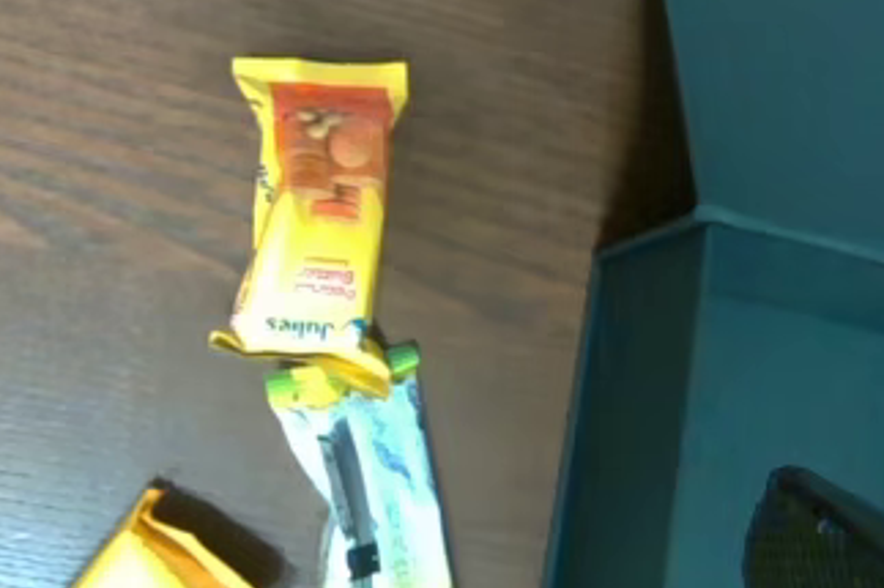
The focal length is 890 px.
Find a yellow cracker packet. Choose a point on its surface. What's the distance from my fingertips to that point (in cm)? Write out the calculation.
Where the fingertips would meet: pixel (327, 509), depth ≈ 9.5 cm
Yellow cracker packet: pixel (324, 108), depth ≈ 32.0 cm
Forward = object depth - fingertip depth = 32.0 - 9.5 = 22.5 cm
Right of the fingertips ≈ -0.3 cm
Down from the fingertips ≈ -6.5 cm
Distance = √(forward² + right² + down²) = √(22.5² + (-0.3)² + (-6.5)²) = 23.4 cm
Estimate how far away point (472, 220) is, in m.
0.34
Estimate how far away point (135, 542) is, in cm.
28.7
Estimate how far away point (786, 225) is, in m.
0.27
